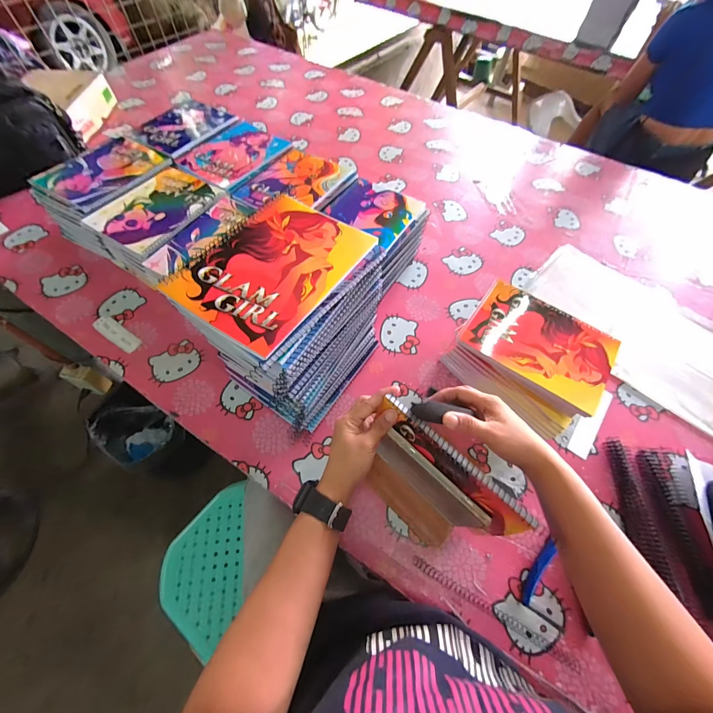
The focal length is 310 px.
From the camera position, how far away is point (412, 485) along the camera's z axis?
0.455 m

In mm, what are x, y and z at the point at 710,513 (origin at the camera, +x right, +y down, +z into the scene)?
(506, 224, 448)

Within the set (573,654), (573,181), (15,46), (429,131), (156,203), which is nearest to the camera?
(573,654)

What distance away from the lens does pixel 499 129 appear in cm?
101.6

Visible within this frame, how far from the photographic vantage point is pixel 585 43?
53.45 inches

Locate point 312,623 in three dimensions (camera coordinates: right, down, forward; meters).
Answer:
(-0.043, 0.260, 0.305)

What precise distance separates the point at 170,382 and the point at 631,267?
973 millimetres

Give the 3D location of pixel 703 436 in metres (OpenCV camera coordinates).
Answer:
(0.564, 0.130, 0.510)

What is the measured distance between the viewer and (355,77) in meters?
1.103

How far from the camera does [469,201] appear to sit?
2.600 feet

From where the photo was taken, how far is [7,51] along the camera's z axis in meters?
1.085

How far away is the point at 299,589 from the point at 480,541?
0.265m

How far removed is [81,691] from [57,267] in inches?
51.33

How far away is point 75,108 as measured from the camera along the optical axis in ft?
2.661

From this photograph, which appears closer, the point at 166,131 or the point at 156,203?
the point at 156,203

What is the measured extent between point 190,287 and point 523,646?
1.854ft

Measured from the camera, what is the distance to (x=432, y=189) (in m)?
0.812

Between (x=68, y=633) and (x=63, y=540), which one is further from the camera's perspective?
(x=63, y=540)

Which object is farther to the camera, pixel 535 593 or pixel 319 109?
pixel 319 109

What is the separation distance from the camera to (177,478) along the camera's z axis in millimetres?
1367

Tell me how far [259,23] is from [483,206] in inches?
55.07

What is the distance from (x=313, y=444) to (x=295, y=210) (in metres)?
0.335

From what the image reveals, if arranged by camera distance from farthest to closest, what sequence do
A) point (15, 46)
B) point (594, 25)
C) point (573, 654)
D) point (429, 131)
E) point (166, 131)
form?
point (594, 25) → point (15, 46) → point (429, 131) → point (166, 131) → point (573, 654)
